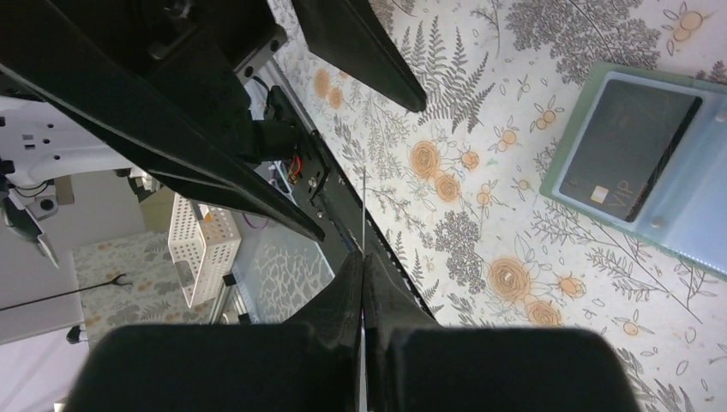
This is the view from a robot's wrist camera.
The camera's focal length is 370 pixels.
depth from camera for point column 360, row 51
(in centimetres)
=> 16.2 centimetres
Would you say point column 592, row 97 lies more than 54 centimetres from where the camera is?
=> no
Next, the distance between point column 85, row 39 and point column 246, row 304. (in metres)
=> 0.828 metres
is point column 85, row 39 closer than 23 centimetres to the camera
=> yes
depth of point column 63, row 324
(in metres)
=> 1.891 metres
